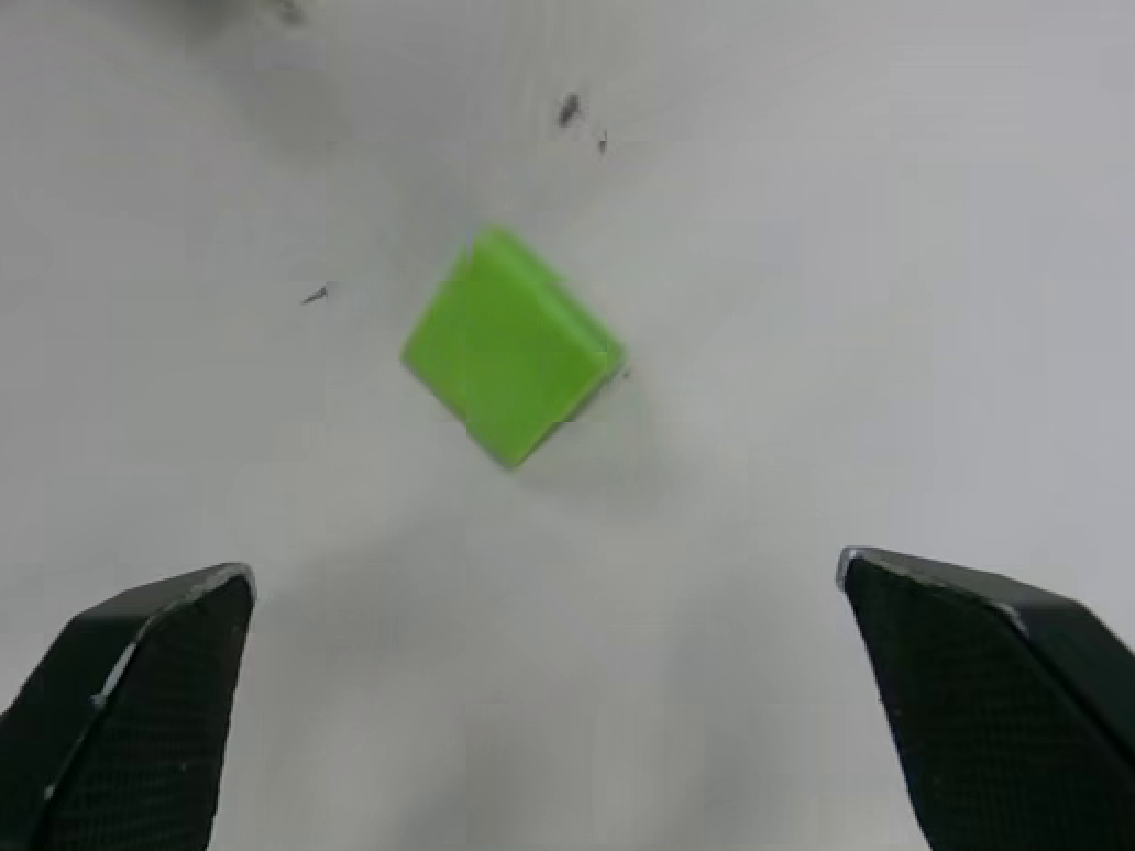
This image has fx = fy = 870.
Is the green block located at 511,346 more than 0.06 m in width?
No.
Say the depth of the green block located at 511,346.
Around 6 in.
